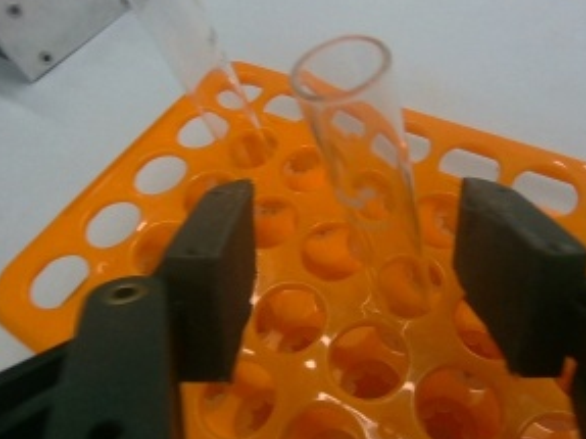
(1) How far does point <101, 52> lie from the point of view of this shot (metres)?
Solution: 0.292 metres.
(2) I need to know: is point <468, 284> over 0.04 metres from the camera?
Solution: Yes.
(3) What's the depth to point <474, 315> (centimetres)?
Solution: 9.8 centimetres.
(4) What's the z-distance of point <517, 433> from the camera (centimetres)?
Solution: 8.9 centimetres.
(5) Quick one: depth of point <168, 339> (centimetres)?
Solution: 6.3 centimetres.
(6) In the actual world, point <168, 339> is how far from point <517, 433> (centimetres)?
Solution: 7.5 centimetres.
